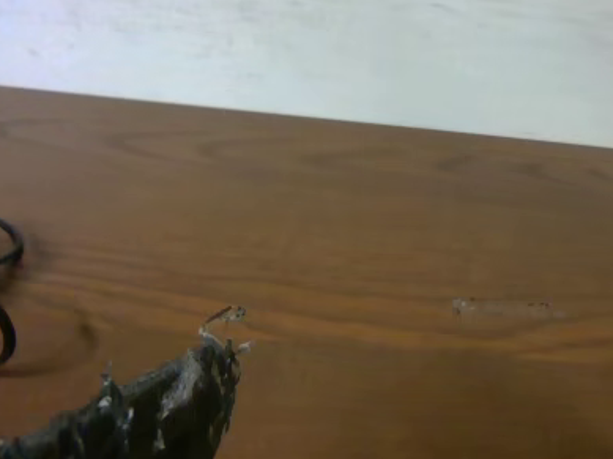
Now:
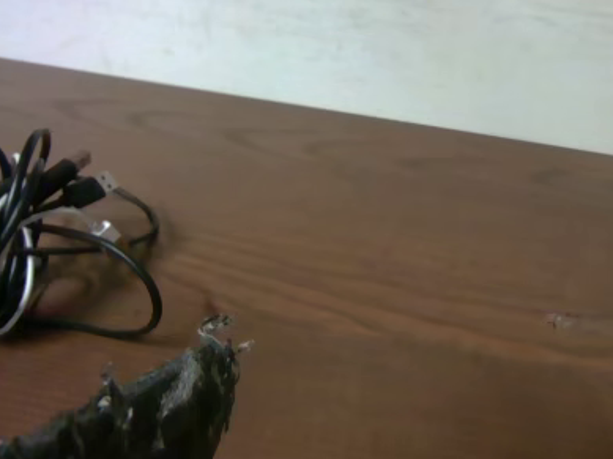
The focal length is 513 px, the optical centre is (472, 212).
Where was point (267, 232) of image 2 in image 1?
[152, 242]
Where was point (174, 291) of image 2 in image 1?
[40, 314]
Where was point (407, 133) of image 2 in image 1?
[309, 128]
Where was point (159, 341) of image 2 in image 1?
[20, 371]
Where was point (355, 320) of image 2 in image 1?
[249, 326]
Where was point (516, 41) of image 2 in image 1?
[413, 29]
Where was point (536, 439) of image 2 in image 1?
[438, 426]
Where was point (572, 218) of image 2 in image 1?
[478, 203]
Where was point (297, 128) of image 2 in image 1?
[188, 130]
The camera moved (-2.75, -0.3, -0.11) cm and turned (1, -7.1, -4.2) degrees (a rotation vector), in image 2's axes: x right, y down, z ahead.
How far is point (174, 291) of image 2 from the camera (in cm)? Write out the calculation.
Match in image 1: (40, 314)
Lens distortion: too large to triangulate
Depth ≈ 33.8 cm
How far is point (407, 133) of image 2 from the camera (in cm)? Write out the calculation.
Match in image 1: (309, 128)
Lens distortion: small
With the camera's turn undone = (309, 128) rotated by (-1, 7.1, 4.2) degrees = (383, 131)
Disparity in x = 383 − 407 = -24 px
Pixels from centre = 383 − 472 = -89 px
Depth = (focal length × move right − pixels from centre × move ahead) ÷ disparity = (513 × (-2.75) − (-89) × (-0.11)) ÷ (-24) = (-1410.75 − 9.79) ÷ (-24) = -1420.54 ÷ (-24) = 59.2 cm
